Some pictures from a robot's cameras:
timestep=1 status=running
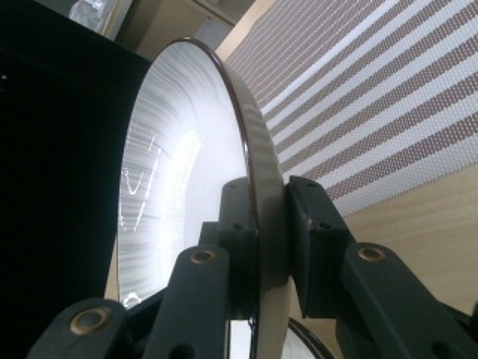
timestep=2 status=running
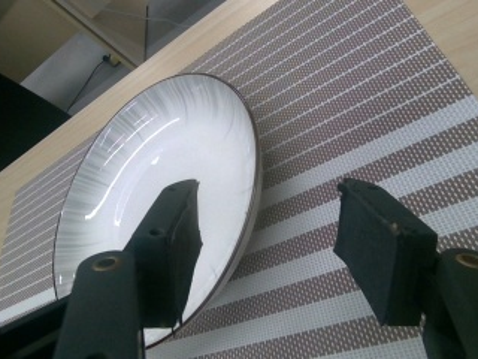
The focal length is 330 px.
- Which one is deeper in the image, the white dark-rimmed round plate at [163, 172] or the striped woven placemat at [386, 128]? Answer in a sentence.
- The white dark-rimmed round plate is further.
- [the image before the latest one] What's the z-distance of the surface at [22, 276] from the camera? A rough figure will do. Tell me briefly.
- Somewhere near 1.4 meters.
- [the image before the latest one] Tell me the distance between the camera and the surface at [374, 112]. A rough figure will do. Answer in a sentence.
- It's about 0.2 meters away.
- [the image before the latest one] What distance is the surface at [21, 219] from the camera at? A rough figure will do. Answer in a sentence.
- The camera is 1.4 meters from the surface at [21, 219].
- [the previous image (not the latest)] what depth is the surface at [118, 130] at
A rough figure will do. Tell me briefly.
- Somewhere near 1.6 meters.
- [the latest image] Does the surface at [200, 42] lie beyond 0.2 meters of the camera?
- yes
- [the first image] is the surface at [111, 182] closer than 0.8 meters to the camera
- no
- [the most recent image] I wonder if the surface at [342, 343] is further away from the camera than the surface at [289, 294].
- no
